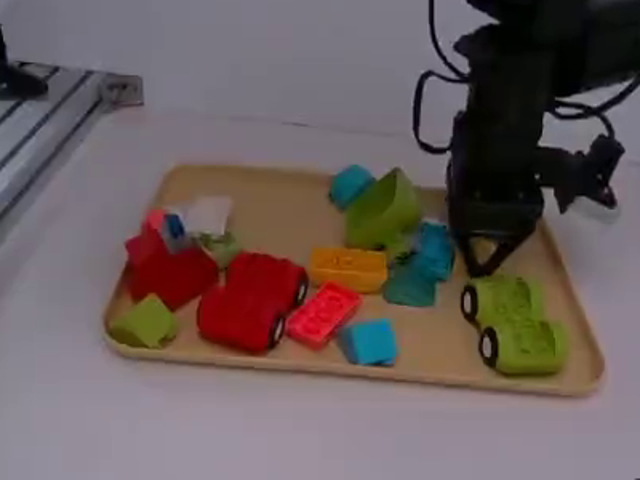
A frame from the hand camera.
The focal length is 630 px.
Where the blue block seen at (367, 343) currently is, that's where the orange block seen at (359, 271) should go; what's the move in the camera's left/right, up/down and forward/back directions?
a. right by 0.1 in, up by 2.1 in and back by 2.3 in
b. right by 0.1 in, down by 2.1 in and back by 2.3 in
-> b. right by 0.1 in, down by 2.1 in and back by 2.3 in
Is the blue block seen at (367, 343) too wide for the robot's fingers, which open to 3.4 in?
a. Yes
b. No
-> b. No
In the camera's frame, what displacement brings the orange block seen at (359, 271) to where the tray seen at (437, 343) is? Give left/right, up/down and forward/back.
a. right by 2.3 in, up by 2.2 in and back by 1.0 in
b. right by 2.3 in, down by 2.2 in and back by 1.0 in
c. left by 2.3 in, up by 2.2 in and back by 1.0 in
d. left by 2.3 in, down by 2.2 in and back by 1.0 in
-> b. right by 2.3 in, down by 2.2 in and back by 1.0 in
